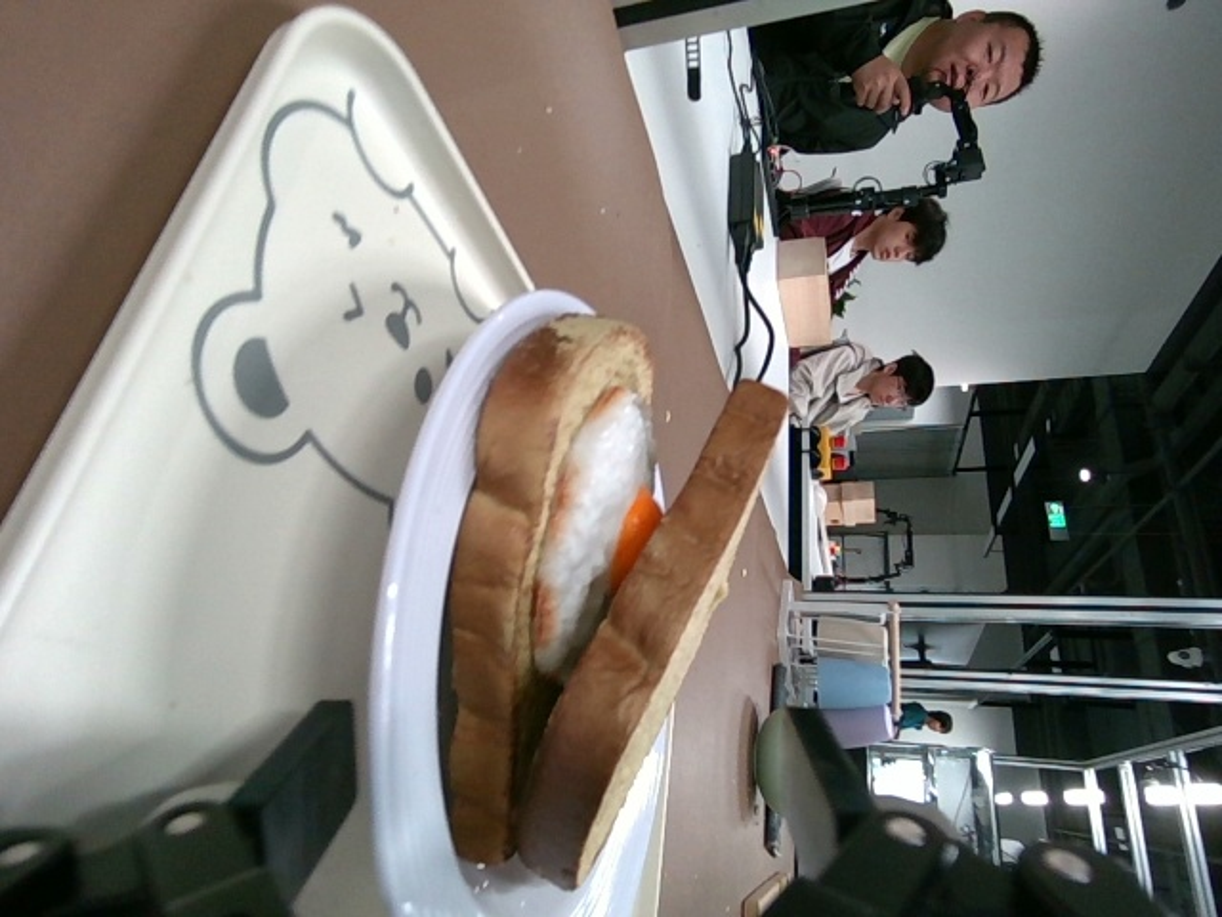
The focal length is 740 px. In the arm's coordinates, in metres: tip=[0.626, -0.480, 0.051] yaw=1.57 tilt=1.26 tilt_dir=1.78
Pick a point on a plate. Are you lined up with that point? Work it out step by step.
Plate: at (426, 879)
Spot straight below the gripper: (354, 731)
Offset right in the picture ≈ -0.017 m (measured parallel to the ground, though from here the point appears right of the landing spot)
Offset up in the picture ≈ -0.024 m
Picture right, in the arm's axes = (cos(yaw), sin(yaw)) = (cos(1.57), sin(1.57)) = (0.001, 1.000)
Picture up, in the arm's axes = (-sin(yaw), cos(yaw)) = (-1.000, 0.001)
Move = offset right * picture right + offset up * picture up = -0.017 * (0.001, 1.000) + (-0.024) * (-1.000, 0.001) = (0.024, -0.017) m
Goal = tip + move = (0.626, -0.480) + (0.024, -0.017) = (0.650, -0.497) m
Length of the move = sqrt(0.024^2 + (-0.017)^2) = 0.029 m
Lined up (within 0.02 m)? 0.029 >= 0.02, so no
